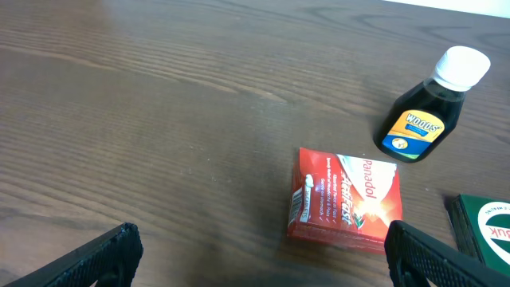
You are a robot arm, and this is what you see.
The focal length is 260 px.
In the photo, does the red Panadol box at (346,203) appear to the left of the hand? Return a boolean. false
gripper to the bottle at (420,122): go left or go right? right
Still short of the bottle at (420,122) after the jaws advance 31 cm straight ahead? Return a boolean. false
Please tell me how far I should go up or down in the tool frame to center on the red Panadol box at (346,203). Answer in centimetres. down 5
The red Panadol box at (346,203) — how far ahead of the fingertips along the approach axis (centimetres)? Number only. 8
